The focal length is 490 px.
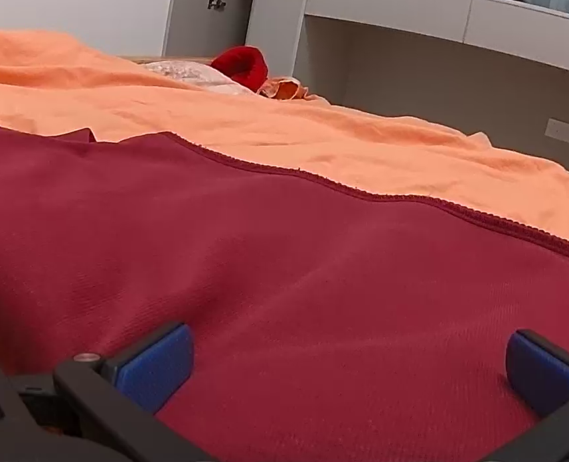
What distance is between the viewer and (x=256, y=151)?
47.8 cm

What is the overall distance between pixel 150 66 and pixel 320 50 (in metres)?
1.178

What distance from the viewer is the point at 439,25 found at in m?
1.604

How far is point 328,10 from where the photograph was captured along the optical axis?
71.43 inches

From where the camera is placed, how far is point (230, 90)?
1.034 m

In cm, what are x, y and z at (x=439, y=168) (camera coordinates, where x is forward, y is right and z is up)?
(46.6, 15.2, 6.1)

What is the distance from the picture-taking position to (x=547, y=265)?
25.4 centimetres

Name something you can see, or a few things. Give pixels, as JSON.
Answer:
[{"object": "orange bedspread", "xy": [411, 145]}]

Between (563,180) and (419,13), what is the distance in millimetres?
1333

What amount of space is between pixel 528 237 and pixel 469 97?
79.20 inches

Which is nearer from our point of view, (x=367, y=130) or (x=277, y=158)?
(x=277, y=158)

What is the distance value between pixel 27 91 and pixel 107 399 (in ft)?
1.965

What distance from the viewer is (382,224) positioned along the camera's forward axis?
0.259 meters

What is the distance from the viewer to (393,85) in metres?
2.245

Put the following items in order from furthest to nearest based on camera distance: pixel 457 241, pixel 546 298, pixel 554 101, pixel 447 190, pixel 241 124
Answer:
pixel 554 101, pixel 241 124, pixel 447 190, pixel 457 241, pixel 546 298

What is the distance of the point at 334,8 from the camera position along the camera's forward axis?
1800 mm

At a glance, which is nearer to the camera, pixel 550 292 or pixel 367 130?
pixel 550 292

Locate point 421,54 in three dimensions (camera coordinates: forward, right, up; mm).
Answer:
(2130, 623, 822)
